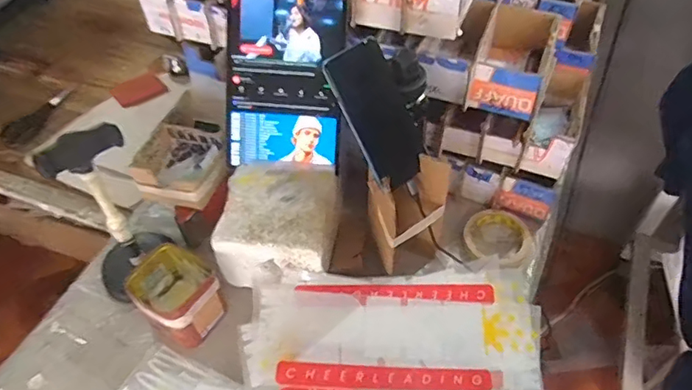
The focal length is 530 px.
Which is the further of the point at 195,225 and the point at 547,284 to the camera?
the point at 547,284

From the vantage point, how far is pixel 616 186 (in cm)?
151.1

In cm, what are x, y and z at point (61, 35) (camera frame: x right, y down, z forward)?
(-66.6, -37.3, 128.6)

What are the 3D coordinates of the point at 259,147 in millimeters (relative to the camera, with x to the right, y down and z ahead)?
(-122, -68, 762)

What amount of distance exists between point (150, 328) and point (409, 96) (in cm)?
46.0

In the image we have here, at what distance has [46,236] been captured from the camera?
60.77 inches

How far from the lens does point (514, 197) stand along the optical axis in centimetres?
80.1

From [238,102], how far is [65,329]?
38.0 centimetres

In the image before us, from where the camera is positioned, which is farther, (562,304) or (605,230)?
(605,230)

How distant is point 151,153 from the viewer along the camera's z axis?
0.80m

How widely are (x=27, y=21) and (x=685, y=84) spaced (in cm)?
140.8

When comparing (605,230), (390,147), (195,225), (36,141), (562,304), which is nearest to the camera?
(390,147)

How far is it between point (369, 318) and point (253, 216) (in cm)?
19.9

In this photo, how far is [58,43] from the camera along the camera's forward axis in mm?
1276

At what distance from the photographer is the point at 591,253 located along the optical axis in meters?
1.76

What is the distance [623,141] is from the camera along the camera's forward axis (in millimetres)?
1386

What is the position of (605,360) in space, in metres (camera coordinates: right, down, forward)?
(0.732, 0.465, 1.464)

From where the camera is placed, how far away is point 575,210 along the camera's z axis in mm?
1728

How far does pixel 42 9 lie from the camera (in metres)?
1.32

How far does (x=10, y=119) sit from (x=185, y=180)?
1.847ft

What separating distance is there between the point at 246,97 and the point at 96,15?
77.5cm

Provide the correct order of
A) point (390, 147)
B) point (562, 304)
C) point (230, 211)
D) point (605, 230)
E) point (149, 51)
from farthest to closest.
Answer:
point (605, 230)
point (562, 304)
point (149, 51)
point (230, 211)
point (390, 147)

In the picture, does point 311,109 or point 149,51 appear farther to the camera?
point 149,51
